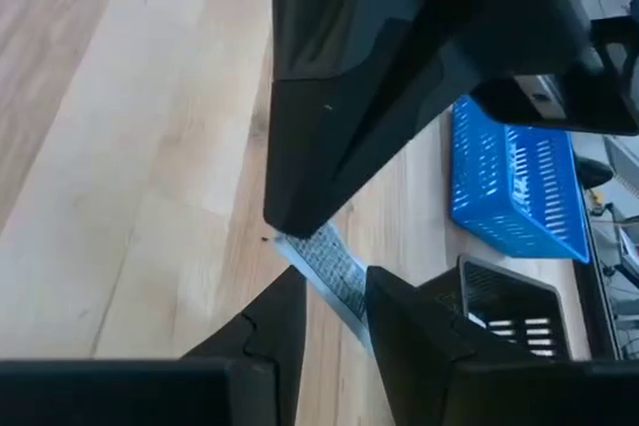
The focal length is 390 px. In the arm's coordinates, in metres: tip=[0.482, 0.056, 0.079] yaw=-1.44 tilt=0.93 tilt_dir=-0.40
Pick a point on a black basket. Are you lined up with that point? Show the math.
Black basket: pixel (514, 302)
Spot straight below the gripper: (335, 280)
Gap right in the picture ≈ 0.205 m
Gap up in the picture ≈ 0.023 m (measured parallel to the ground, though from here the point appears below the landing spot)
Picture right, in the arm's axes = (cos(yaw), sin(yaw)) = (cos(-1.44), sin(-1.44)) = (0.130, -0.991)
Picture up, in the arm's axes = (-sin(yaw), cos(yaw)) = (0.991, 0.130)
Move = gap right · picture right + gap up · picture up = 0.205 · (0.130, -0.991) + 0.023 · (0.991, 0.130) = (0.049, -0.200) m
New position = tip + move = (0.482, 0.056) + (0.049, -0.200) = (0.531, -0.144) m
Length of the move = √(0.049² + (-0.200)²) = 0.206 m
Lined up (within 0.02 m)? 0.206 ≥ 0.02, so no
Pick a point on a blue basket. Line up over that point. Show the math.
Blue basket: pixel (492, 195)
Spot straight below the gripper: (335, 280)
Gap right in the picture ≈ 0.181 m
Gap up in the picture ≈ 0.093 m
Picture right, in the arm's axes = (cos(yaw), sin(yaw)) = (cos(-1.44), sin(-1.44)) = (0.130, -0.991)
Picture up, in the arm's axes = (-sin(yaw), cos(yaw)) = (0.991, 0.130)
Move = gap right · picture right + gap up · picture up = 0.181 · (0.130, -0.991) + 0.093 · (0.991, 0.130) = (0.116, -0.167) m
New position = tip + move = (0.482, 0.056) + (0.116, -0.167) = (0.598, -0.111) m
Length of the move = √(0.116² + (-0.167)²) = 0.203 m
Lined up before the move (within 0.02 m)? 0.203 ≥ 0.02, so no
